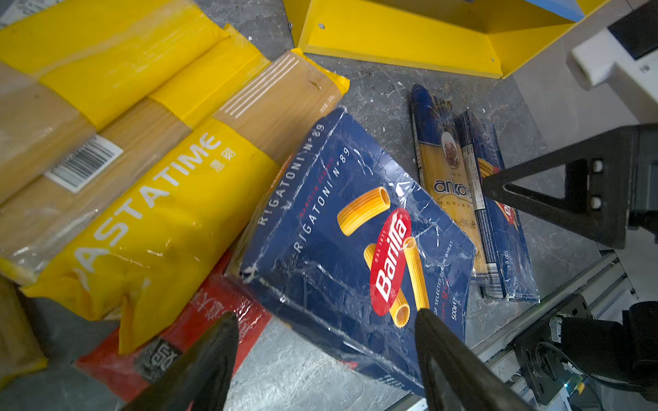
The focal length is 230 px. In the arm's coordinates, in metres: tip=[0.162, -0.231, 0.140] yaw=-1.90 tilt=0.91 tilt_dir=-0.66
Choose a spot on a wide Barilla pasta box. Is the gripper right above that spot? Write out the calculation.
Wide Barilla pasta box: pixel (355, 231)
Where the gripper would land: (299, 318)
Gap right in the image ≈ 0.045 m
Gap up in the image ≈ 0.052 m
Image right, in the arm's axes = (cos(yaw), sin(yaw)) = (cos(-1.90), sin(-1.90)) = (-0.323, -0.946)
Image up, in the arm's axes = (-sin(yaw), cos(yaw)) = (0.946, -0.323)
Move = gap right · image right + gap up · image up = 0.045 · (-0.323, -0.946) + 0.052 · (0.946, -0.323) = (0.035, -0.059) m
Goal = tip + move = (0.162, -0.231) + (0.035, -0.059) = (0.197, -0.290) m
Length of the move = √(0.035² + (-0.059)²) = 0.069 m
Lined up (within 0.02 m)? 0.069 ≥ 0.02, so no
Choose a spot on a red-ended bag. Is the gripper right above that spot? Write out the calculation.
Red-ended bag: pixel (199, 320)
Where the gripper would land: (299, 318)
Gap right in the image ≈ -0.053 m
Gap up in the image ≈ -0.005 m
Image right, in the arm's axes = (cos(yaw), sin(yaw)) = (cos(-1.90), sin(-1.90)) = (-0.323, -0.946)
Image up, in the arm's axes = (-sin(yaw), cos(yaw)) = (0.946, -0.323)
Move = gap right · image right + gap up · image up = -0.053 · (-0.323, -0.946) + (-0.005) · (0.946, -0.323) = (0.012, 0.052) m
Goal = tip + move = (0.162, -0.231) + (0.012, 0.052) = (0.174, -0.179) m
Length of the move = √(0.012² + 0.052²) = 0.053 m
Lined up (within 0.02 m)? 0.053 ≥ 0.02, so no
